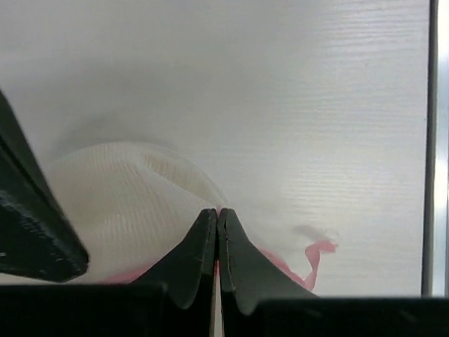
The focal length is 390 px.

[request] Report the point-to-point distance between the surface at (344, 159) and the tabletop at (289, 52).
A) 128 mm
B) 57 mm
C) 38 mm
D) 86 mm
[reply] D) 86 mm
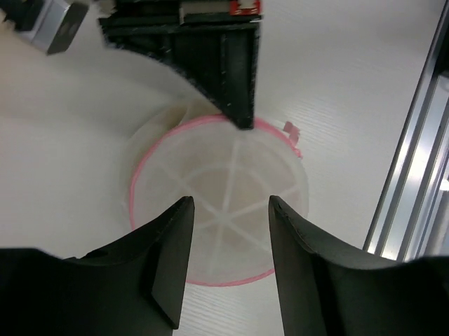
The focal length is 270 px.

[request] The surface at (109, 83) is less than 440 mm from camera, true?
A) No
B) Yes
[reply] B) Yes
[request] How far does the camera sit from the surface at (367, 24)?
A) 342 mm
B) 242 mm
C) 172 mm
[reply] A) 342 mm
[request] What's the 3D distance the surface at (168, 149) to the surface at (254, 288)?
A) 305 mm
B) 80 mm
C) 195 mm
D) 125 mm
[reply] C) 195 mm
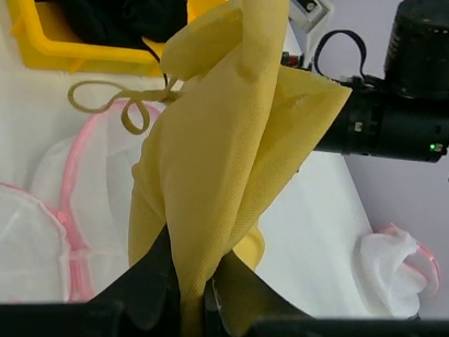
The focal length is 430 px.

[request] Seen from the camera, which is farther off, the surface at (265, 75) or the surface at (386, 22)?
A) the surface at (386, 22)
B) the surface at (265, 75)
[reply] A) the surface at (386, 22)
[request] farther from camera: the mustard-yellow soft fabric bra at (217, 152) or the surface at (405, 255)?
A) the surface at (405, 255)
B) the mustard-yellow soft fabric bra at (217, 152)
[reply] A) the surface at (405, 255)
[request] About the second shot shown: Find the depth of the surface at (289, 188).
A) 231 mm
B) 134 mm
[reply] A) 231 mm
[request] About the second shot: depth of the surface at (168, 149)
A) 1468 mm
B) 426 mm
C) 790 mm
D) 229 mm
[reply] D) 229 mm
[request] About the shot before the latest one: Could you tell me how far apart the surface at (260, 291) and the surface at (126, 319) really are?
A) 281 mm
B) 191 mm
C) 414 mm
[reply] A) 281 mm
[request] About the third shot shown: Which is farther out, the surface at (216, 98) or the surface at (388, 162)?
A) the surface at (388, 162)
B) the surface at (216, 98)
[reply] A) the surface at (388, 162)
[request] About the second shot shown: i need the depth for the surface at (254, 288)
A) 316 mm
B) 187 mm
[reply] A) 316 mm
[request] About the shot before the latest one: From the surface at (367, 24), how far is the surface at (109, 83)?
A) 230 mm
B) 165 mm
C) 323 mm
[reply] C) 323 mm
